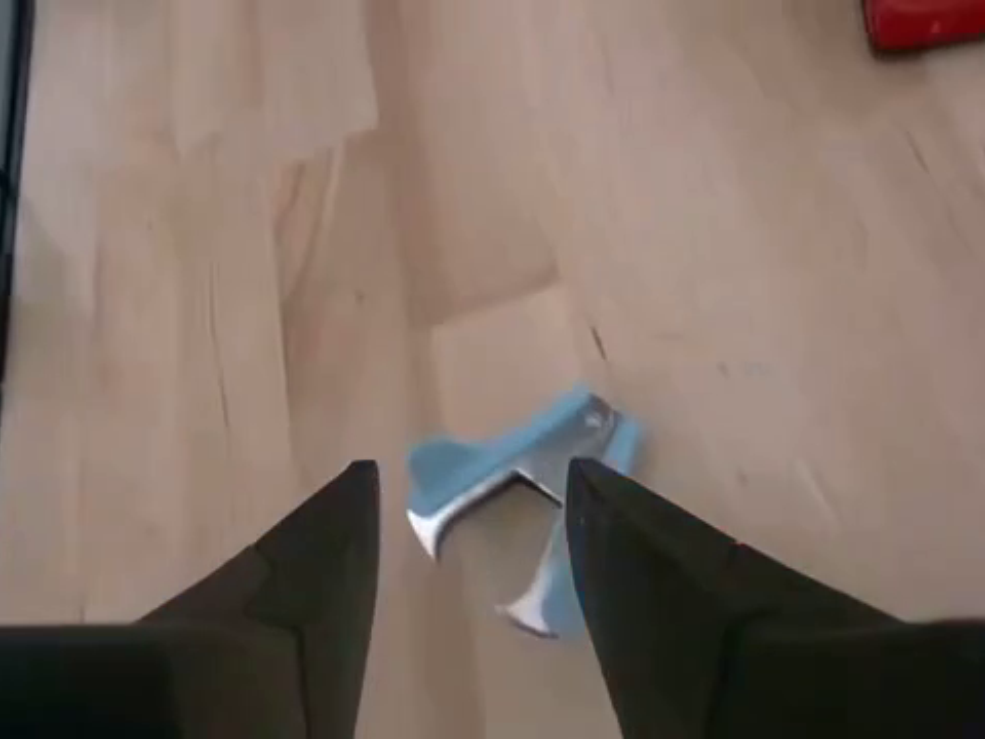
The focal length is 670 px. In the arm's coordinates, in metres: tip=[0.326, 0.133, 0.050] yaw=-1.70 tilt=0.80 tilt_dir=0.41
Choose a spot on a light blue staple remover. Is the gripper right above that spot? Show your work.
Light blue staple remover: pixel (464, 473)
Going straight down, the gripper lands at: (578, 518)
Error right in the picture ~ -0.020 m
Error up in the picture ~ 0.008 m
Picture right, in the arm's axes = (cos(yaw), sin(yaw)) = (cos(-1.70), sin(-1.70)) = (-0.129, -0.992)
Picture up, in the arm's axes = (-sin(yaw), cos(yaw)) = (0.992, -0.129)
Move = error right * picture right + error up * picture up = -0.020 * (-0.129, -0.992) + 0.008 * (0.992, -0.129) = (0.011, 0.019) m
Target = tip + move = (0.326, 0.133) + (0.011, 0.019) = (0.337, 0.152) m
Length of the move = sqrt(0.011**2 + 0.019**2) = 0.022 m
Lined up (within 0.02 m)? 0.022 >= 0.02, so no
